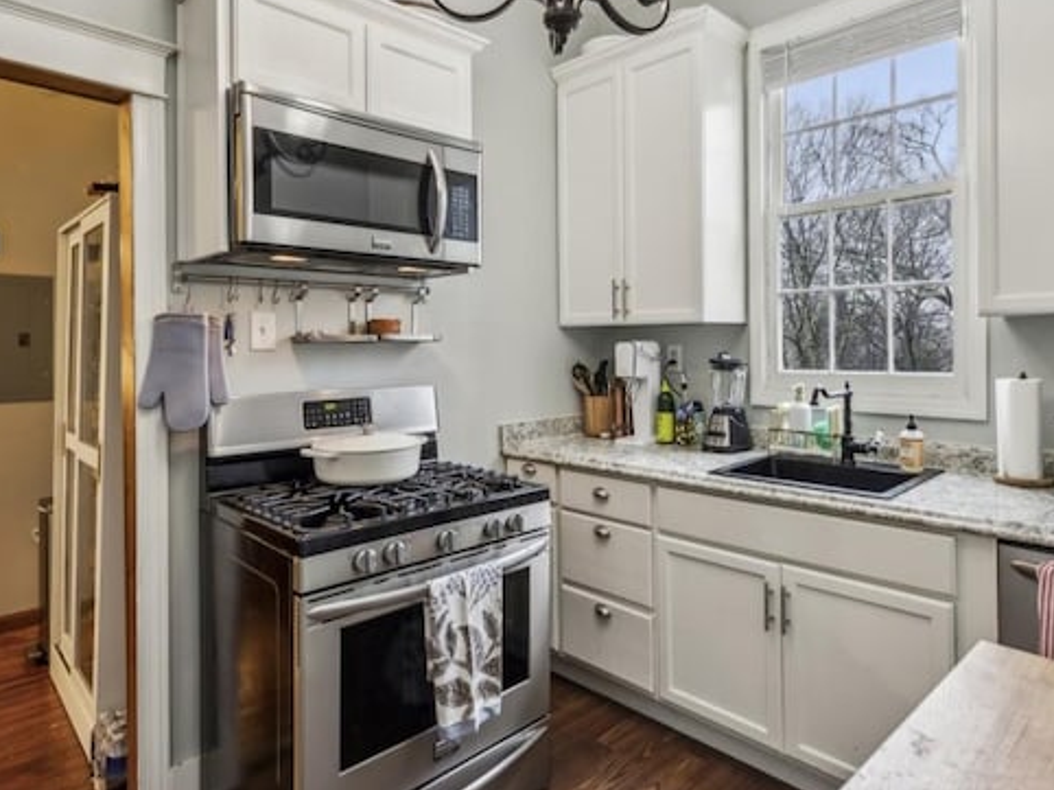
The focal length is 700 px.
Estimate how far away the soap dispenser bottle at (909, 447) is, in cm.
226.8
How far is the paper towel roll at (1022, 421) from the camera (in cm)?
202.7
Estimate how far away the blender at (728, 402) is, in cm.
274.2
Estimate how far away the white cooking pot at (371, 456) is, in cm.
208.8
